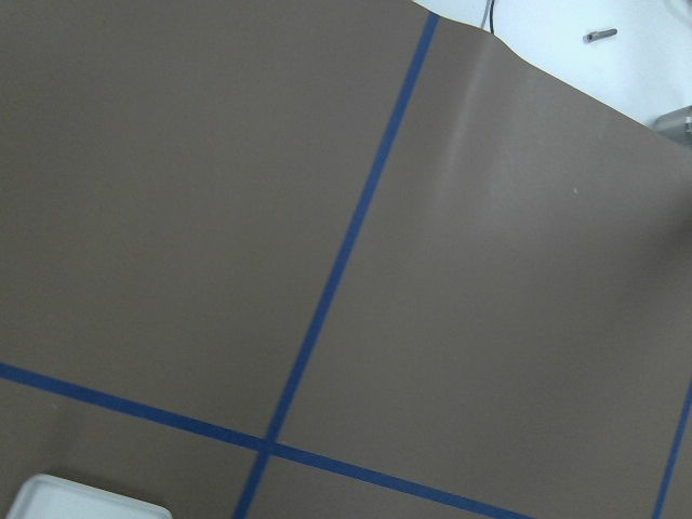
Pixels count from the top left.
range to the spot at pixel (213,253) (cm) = 38.7
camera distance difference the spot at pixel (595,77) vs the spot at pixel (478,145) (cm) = 15.8
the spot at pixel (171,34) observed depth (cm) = 37.9
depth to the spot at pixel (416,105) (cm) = 43.3
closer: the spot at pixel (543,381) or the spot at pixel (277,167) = spot at pixel (277,167)
